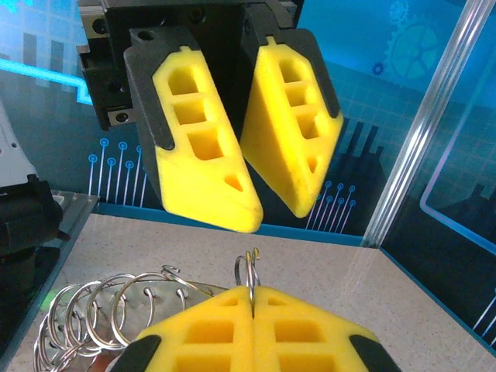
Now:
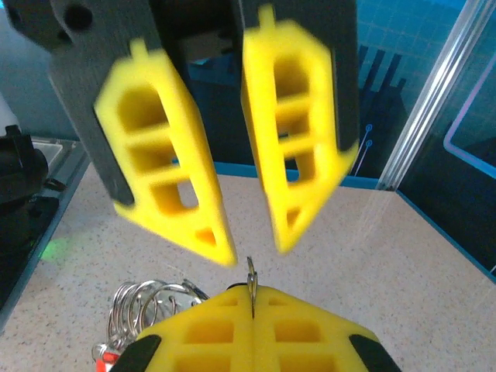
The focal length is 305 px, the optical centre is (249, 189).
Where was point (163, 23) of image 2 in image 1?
moved
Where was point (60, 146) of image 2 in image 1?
[62, 198]
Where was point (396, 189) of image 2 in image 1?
[379, 246]
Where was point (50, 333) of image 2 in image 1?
out of view
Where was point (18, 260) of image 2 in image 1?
[19, 309]
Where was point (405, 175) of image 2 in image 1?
[387, 233]
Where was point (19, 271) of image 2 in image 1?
[19, 321]
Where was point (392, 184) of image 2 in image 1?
[376, 242]
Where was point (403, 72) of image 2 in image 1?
[380, 141]
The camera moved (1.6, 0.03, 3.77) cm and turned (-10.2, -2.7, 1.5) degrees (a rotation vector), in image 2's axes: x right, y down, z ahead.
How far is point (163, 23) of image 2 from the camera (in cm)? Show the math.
Match in image 1: it moved, so can't triangulate
Depth by eye ~ 7.8 cm
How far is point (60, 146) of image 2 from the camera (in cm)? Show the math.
Match in image 1: (62, 198)
Lens distortion: small
With the camera's turn undone = (62, 198) rotated by (10.2, 2.7, -1.5) degrees = (79, 149)
Shift in x = 79 - 60 = 19 px
Pixels from centre = 79 - 249 = -170 px
Depth = (focal length * move right - pixels from centre * move ahead) / shift = (305 * 1.6 - (-170) * 3.77) / 19 = (488 - (-640.9)) / 19 = 1128.9 / 19 = 59.4 cm
